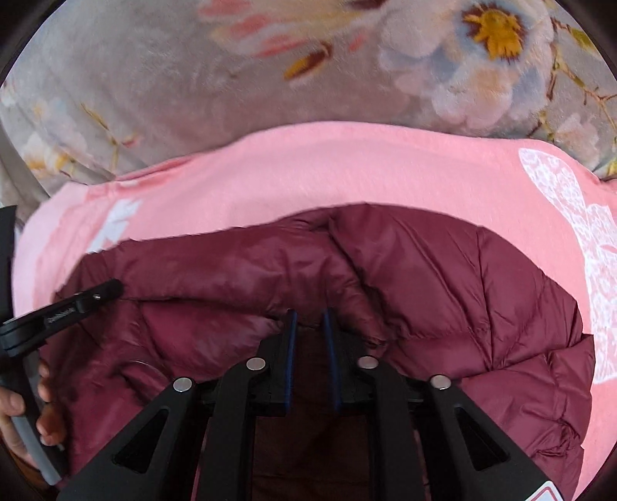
**Range to the spot at column 338, row 250 (inches)? Just the number.**
4.7

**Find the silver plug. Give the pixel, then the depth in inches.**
Not visible

**What's the z-distance of the pink blanket seen at column 308, row 169 from the camera (inches)? Just the number.**
7.6

